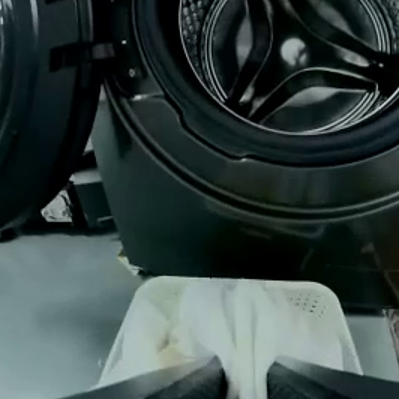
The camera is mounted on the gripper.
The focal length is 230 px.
between the basket at column 329, row 299 and pixel column 240, row 94 which is further from camera
A) pixel column 240, row 94
B) the basket at column 329, row 299
Answer: A) pixel column 240, row 94
Pixel column 343, row 99 — depth?
A) 13 inches
B) 55 inches
C) 22 inches
D) 34 inches
Answer: C) 22 inches
Give me the range from the camera to pixel column 354, row 257.
A) 11 inches
B) 7 inches
Answer: A) 11 inches
